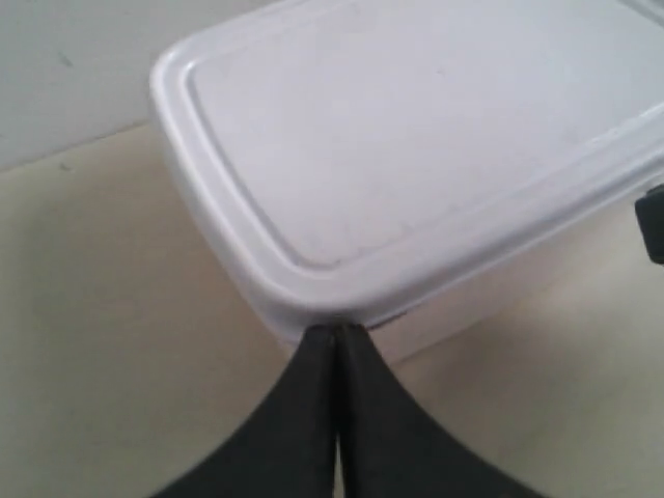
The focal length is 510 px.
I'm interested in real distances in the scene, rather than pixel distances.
the spot at pixel (104, 26) → the spot at pixel (54, 378) length: 5.6 in.
sensor-to-spot at pixel (68, 398) distance: 7.0 in.
the spot at pixel (568, 359) range from camera: 7.0 in.
distance the spot at pixel (68, 398) to the spot at pixel (206, 338): 1.9 in.
